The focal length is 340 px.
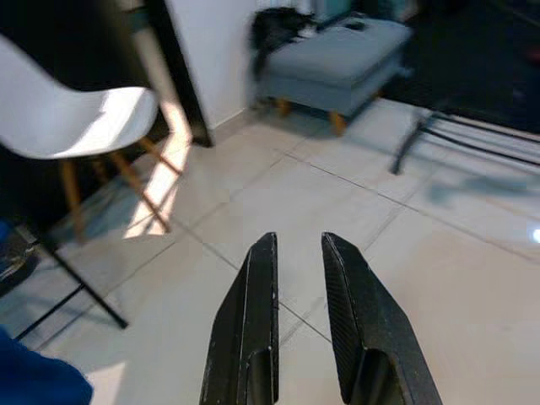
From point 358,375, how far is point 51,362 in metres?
0.320

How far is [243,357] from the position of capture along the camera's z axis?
0.063 m

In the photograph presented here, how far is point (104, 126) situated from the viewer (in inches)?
42.03

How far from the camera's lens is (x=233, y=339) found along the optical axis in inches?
2.70

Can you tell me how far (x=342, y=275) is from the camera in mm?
84

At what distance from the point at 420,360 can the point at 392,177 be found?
50.46 inches

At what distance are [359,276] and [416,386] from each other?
0.089 ft

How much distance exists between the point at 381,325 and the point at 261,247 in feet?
0.124

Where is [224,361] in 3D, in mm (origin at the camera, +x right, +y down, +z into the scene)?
(-9, 32, 65)

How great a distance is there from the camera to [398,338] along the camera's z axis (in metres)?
0.069

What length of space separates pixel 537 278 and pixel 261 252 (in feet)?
3.636

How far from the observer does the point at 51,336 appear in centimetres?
101.6

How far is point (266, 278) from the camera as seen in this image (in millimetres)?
82

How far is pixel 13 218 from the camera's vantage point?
0.893 m

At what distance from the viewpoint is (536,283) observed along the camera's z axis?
90.2 centimetres

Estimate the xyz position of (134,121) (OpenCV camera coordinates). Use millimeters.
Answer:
(-412, -230, 1044)

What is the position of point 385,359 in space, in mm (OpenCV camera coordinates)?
(23, 32, 66)
